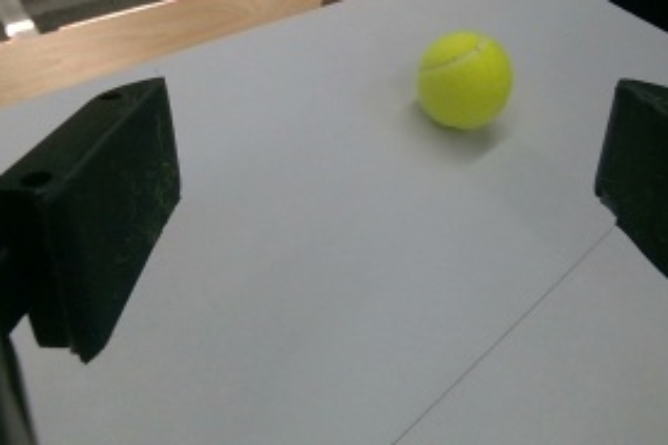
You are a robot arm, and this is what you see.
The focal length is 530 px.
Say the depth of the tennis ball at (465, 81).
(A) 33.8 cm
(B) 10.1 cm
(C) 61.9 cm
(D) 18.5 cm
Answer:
A
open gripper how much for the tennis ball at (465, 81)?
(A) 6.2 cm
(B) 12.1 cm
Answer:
A
